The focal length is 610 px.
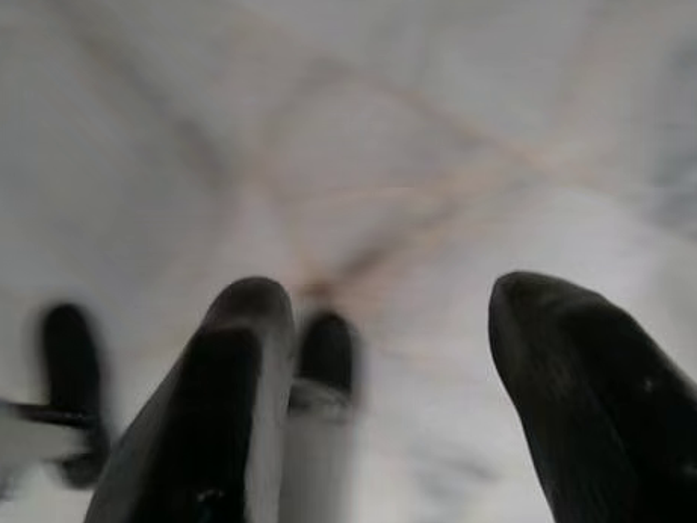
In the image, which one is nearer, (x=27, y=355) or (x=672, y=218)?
(x=672, y=218)

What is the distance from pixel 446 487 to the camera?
0.65 m

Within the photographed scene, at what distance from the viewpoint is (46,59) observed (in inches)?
29.31

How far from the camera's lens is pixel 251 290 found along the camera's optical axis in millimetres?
92

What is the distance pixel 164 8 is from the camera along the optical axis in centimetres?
73.2

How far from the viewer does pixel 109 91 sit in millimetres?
732

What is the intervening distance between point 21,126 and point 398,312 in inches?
20.49

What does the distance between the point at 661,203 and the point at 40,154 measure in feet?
2.35

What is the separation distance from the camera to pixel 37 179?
737 millimetres

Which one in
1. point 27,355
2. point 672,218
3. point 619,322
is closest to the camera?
point 619,322

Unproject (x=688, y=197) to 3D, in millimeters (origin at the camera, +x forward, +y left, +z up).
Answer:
(647, -356, 67)

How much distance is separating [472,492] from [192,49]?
0.59 metres

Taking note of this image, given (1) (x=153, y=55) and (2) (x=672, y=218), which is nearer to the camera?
(2) (x=672, y=218)

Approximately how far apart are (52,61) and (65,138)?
0.10 metres

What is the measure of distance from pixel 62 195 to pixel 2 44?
0.22m

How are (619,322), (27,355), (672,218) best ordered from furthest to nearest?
(27,355) → (672,218) → (619,322)

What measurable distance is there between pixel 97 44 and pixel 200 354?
781 millimetres

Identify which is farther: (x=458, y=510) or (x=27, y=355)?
(x=27, y=355)

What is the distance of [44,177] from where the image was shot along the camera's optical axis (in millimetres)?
735

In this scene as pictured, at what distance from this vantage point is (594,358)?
70 millimetres

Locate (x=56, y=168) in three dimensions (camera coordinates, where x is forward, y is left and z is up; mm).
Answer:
(734, 358, 114)

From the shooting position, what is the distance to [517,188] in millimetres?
639

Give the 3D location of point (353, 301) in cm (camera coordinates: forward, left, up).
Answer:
(65.0, -0.4, -4.3)
